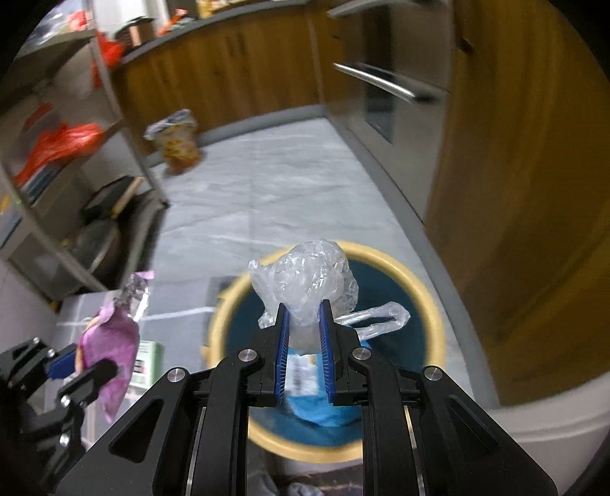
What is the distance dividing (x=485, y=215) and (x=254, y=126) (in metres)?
1.313

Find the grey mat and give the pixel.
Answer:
[76, 316]

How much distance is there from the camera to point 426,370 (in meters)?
0.065

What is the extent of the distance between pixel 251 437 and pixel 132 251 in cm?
68.1

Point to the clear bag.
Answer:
[307, 284]

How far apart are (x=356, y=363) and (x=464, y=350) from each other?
487 mm

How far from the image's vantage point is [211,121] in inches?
44.98

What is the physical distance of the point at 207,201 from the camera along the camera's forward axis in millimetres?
869

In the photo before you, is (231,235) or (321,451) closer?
(321,451)

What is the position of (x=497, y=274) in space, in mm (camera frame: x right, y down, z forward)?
(296, 34, 273)

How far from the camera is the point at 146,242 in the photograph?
0.780 meters

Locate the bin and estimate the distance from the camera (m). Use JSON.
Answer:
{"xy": [431, 308], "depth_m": 0.227}

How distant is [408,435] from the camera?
0.042 meters

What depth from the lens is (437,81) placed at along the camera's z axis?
27.4 centimetres

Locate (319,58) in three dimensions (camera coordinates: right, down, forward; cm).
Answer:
(7.2, -100.2, 90.7)

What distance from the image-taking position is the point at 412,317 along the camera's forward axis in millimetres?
254

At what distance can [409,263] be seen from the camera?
57.1 centimetres

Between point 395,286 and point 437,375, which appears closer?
point 437,375

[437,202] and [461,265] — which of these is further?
[437,202]

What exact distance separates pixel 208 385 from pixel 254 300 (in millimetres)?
231

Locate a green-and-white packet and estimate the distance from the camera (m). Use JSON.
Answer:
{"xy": [146, 362], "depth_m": 0.238}
